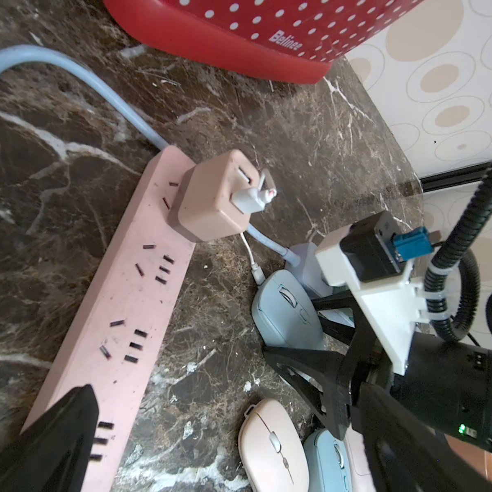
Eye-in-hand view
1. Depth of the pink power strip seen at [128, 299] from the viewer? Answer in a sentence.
The camera is 14.8 cm from the pink power strip seen at [128, 299].
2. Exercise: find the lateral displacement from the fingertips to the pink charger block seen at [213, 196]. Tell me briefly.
About 0.5 cm left, I think.
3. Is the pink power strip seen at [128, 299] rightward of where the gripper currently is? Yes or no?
no
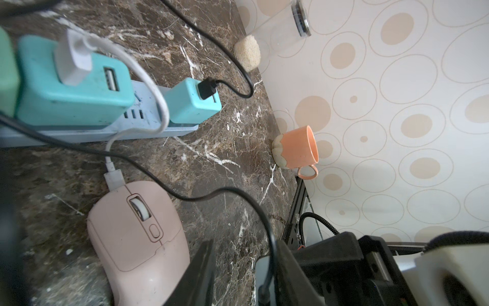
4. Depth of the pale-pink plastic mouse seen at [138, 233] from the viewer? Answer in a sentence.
The camera is 12.3 cm from the pale-pink plastic mouse seen at [138, 233].
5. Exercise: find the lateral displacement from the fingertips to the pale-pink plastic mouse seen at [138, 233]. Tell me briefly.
About 7.5 cm left, I think.
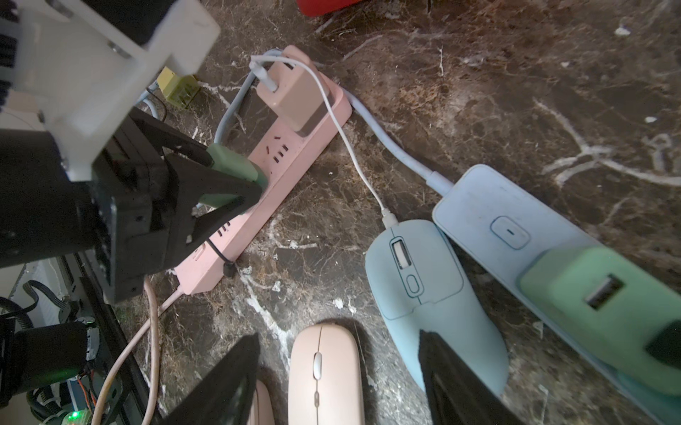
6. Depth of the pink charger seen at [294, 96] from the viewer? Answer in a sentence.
The camera is 16.3 cm from the pink charger seen at [294, 96].
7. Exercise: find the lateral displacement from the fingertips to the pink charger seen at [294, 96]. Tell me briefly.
About 3.2 cm left, I think.
